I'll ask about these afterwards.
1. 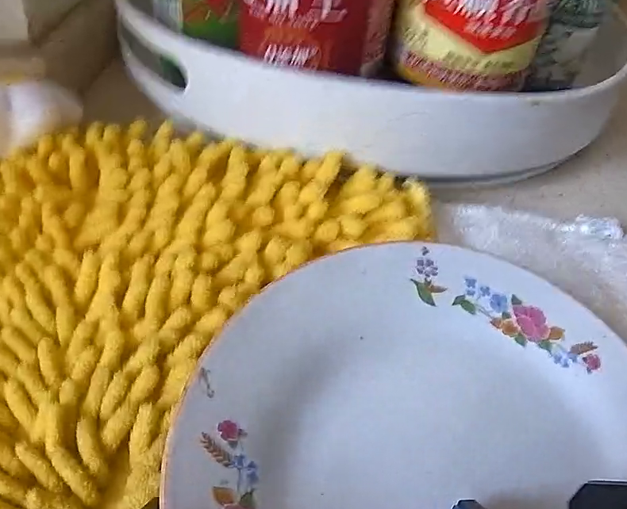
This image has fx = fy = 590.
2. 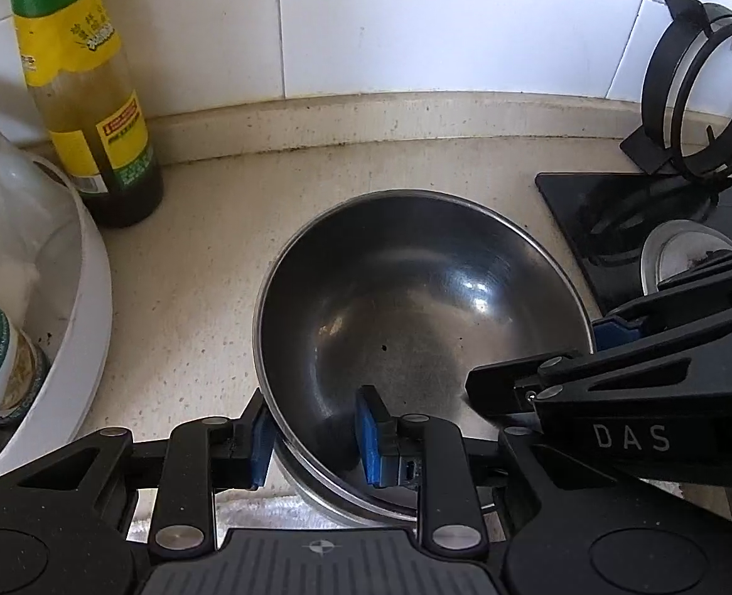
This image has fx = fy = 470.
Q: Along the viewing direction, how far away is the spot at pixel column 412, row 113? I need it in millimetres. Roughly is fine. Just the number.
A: 378
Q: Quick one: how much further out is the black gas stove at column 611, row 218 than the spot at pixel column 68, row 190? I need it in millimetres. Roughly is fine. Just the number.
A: 103
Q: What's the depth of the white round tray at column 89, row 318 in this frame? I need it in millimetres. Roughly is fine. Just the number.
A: 231
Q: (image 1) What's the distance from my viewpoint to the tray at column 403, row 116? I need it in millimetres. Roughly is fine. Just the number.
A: 227
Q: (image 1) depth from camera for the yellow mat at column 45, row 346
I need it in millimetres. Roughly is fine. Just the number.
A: 186
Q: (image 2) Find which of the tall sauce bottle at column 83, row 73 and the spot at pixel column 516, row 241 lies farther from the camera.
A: tall sauce bottle at column 83, row 73
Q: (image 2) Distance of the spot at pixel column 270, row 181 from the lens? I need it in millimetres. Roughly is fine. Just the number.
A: 360
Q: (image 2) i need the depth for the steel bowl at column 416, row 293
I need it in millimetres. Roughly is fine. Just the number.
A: 186
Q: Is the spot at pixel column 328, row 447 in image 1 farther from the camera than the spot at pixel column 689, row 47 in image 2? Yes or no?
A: no
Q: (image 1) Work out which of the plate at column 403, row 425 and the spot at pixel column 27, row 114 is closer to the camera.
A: plate at column 403, row 425
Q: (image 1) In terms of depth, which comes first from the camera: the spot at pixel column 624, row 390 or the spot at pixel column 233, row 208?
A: spot at pixel column 624, row 390
